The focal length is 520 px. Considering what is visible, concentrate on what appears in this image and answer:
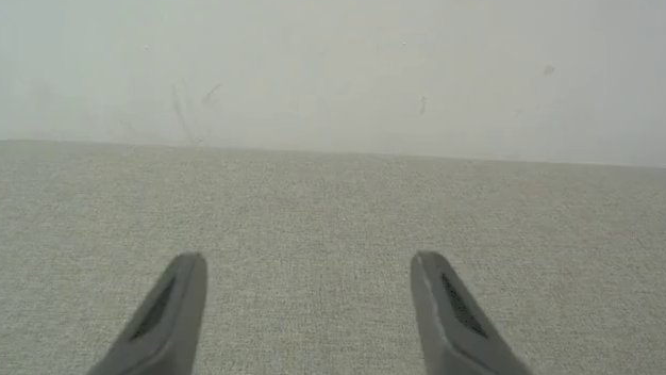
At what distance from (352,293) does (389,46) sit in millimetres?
336

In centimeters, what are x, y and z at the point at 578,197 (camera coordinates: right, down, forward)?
(17.5, 0.8, 37.6)

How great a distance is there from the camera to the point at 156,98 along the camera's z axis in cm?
55.9

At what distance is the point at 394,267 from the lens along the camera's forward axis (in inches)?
11.19

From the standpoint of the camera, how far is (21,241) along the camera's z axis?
295 mm

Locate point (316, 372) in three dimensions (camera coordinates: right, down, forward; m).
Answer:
(-0.007, 0.078, 0.220)

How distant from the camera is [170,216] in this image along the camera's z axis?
322mm

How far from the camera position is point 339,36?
52.8 centimetres

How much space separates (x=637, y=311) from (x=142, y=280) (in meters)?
0.253

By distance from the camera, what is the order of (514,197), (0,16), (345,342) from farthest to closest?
(0,16) > (514,197) > (345,342)

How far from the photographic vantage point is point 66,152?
412mm

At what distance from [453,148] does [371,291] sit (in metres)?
0.361

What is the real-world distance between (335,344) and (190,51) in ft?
1.286

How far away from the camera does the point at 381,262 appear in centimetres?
28.7

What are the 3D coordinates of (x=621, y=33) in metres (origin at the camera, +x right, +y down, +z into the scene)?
(0.290, -0.155, 0.528)

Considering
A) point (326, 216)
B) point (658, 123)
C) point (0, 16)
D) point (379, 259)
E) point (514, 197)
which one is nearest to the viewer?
point (379, 259)

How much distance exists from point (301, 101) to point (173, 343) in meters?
0.496

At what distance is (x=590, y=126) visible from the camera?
22.93 inches

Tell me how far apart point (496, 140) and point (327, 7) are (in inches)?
9.35

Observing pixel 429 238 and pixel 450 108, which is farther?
pixel 450 108

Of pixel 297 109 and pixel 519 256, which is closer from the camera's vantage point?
pixel 519 256

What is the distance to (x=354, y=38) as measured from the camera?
0.529 meters

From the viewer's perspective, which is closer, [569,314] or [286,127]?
[569,314]
